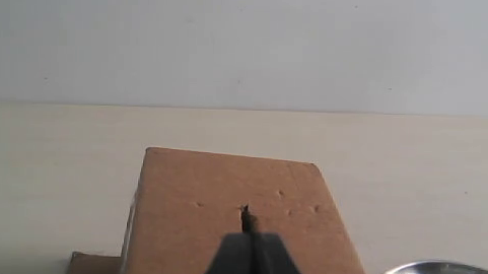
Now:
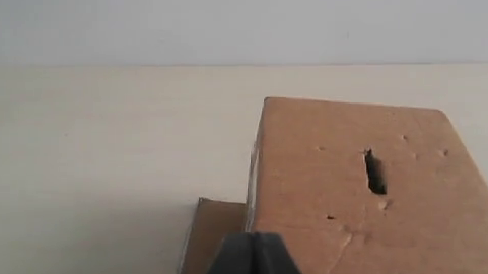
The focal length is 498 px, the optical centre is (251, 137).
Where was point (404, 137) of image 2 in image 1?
[280, 193]
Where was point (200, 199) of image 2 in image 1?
[74, 253]
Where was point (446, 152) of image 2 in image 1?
[317, 208]
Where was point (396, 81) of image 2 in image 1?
[282, 130]
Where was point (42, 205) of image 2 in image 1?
out of view
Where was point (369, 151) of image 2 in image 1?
[246, 207]
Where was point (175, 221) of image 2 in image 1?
out of view
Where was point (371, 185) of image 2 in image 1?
hidden
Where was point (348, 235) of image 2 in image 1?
out of view
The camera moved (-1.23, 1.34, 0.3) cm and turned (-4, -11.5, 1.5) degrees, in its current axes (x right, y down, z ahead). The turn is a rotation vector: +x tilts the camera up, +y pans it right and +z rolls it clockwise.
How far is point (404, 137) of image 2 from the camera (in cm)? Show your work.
Same point in image 1: (280, 193)
Lens distortion: small
Without the rotation = (280, 193) rotated by (4, 11.5, -1.5) degrees = (384, 157)
Disparity in x = 384 - 404 = -20 px
Pixels from centre = 384 - 251 = 133 px
Depth = (focal length × move right - pixels from centre × move ahead) / disparity = (498 × (-1.23) - 133 × 0.3) / (-20) = (-612.54 - 39.9) / (-20) = -652.44 / (-20) = 32.6 cm
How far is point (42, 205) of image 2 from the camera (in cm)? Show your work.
Same point in image 1: out of view, so can't triangulate
Depth ≈ 42.2 cm
